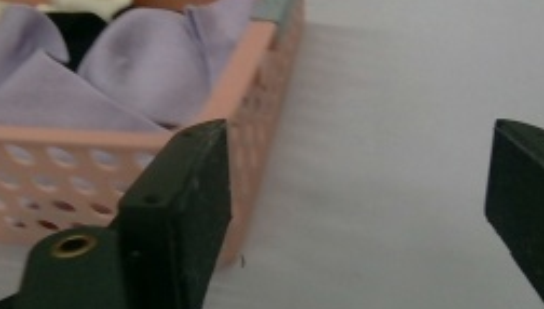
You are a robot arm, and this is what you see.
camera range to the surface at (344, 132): 245 millimetres
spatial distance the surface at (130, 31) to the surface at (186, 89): 46 millimetres
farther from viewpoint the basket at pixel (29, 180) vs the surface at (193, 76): the surface at (193, 76)
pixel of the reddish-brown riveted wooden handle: not visible
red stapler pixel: not found
